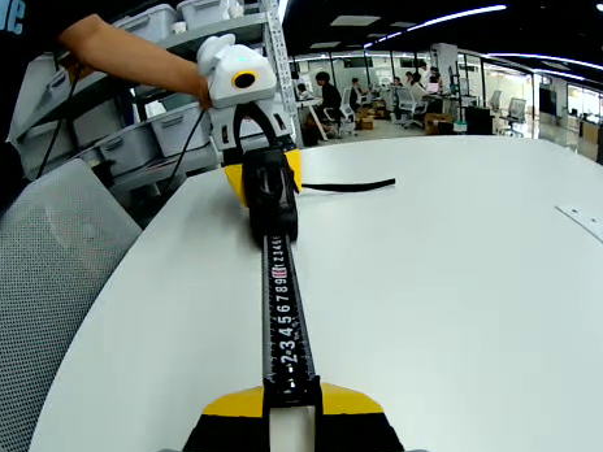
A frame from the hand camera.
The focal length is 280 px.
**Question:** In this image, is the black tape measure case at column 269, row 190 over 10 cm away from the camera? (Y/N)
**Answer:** Y.

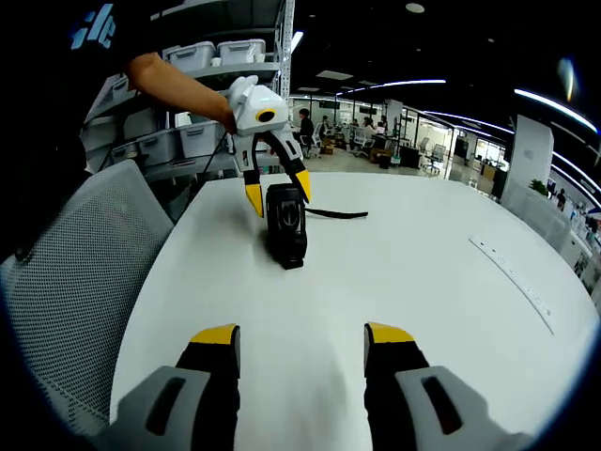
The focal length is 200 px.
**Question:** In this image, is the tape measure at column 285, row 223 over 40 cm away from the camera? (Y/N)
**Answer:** N.

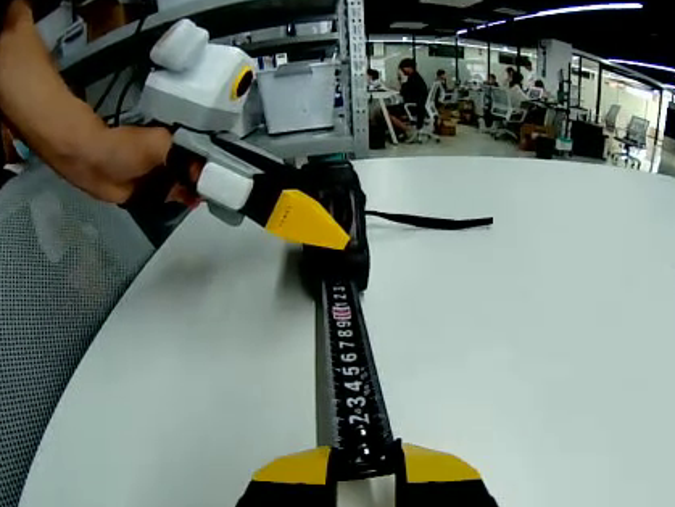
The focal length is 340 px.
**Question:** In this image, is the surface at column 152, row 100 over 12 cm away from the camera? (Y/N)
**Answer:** Y.

